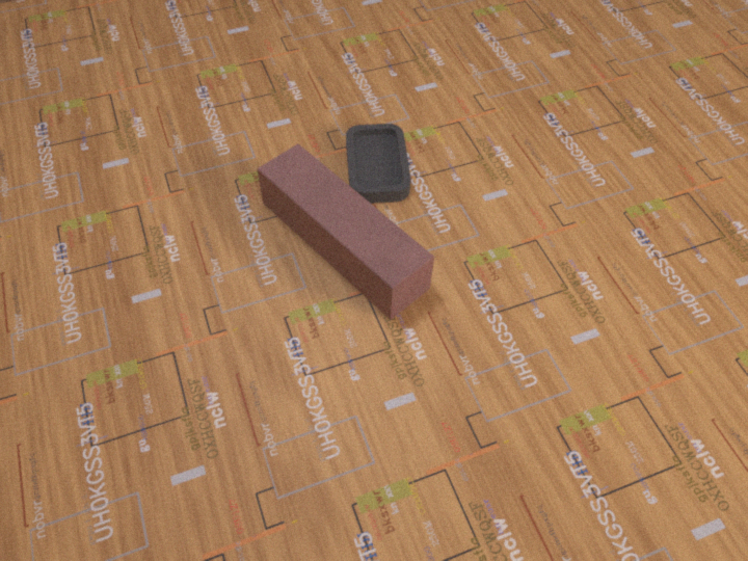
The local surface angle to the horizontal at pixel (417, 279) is 90°.
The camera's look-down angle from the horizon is 55°.
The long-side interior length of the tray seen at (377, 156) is 7.6 cm.
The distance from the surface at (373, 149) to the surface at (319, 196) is 11.6 cm.
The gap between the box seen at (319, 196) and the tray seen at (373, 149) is 1.9 cm.
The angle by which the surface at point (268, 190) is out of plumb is 0°.
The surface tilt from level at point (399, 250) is 0°.
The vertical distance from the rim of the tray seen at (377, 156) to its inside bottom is 0.8 cm.
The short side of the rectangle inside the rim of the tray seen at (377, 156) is 4.3 cm.
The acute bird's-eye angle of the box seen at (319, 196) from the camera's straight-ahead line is 44°.
